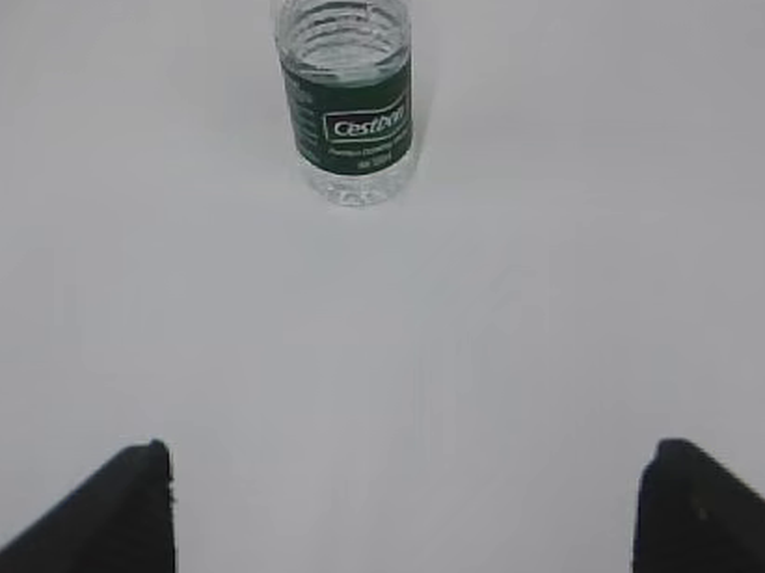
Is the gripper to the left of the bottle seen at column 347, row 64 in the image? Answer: No.
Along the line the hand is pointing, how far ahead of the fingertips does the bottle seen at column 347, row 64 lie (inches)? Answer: Around 11.4 inches.
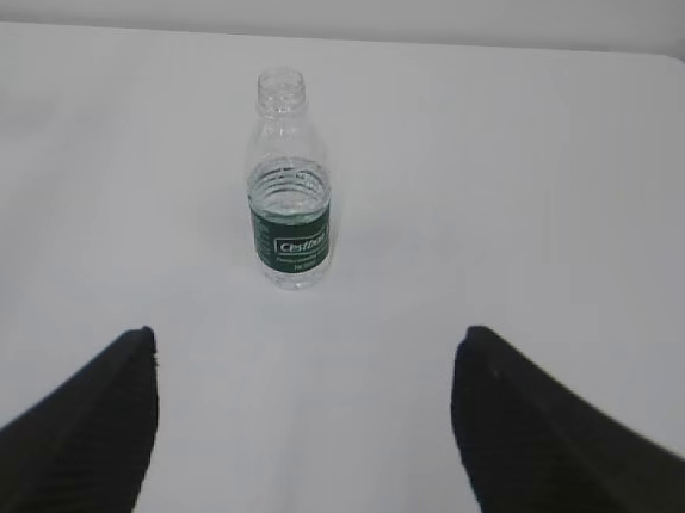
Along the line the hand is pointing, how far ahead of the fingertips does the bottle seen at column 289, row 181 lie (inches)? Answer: Around 10.5 inches.
